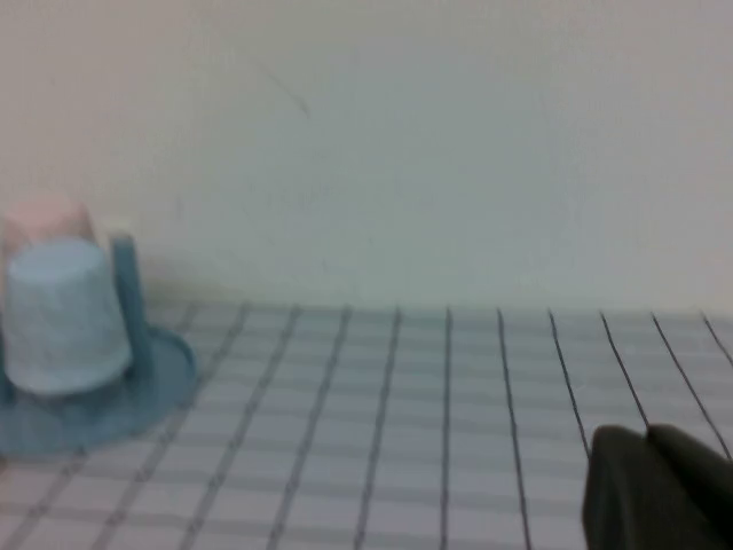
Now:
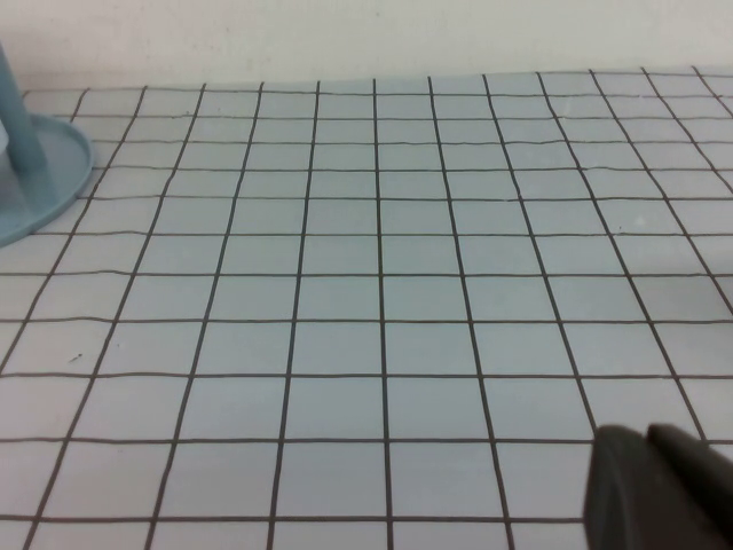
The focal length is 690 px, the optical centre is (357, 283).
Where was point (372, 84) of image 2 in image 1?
[446, 311]
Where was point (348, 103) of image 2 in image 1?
[424, 330]
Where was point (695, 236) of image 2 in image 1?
out of view
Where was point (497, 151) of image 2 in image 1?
[562, 388]
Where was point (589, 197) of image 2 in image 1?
hidden
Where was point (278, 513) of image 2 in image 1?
out of view
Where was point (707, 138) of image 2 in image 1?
out of view
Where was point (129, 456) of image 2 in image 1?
out of view
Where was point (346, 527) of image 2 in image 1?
out of view
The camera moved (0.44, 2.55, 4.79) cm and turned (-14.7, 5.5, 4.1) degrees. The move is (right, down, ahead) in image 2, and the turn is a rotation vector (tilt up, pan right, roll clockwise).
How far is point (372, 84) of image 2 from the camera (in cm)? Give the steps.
In image 1: (446, 311)
Lens distortion: small
With the camera's turn undone = (446, 311) rotated by (14.7, -5.5, -4.1) degrees = (376, 128)
Shift in y = 128 - 84 = 44 px
Pixels from centre = 128 - 283 = -155 px
Depth = (focal length × move down - pixels from centre × move ahead) / shift = (690 × 2.55 - (-155) × 4.79) / 44 = (1759.5 - (-742.45)) / 44 = 2501.95 / 44 = 56.9 cm
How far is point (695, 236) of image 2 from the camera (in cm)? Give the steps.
In image 1: out of view, so can't triangulate
Depth ≈ 42.0 cm
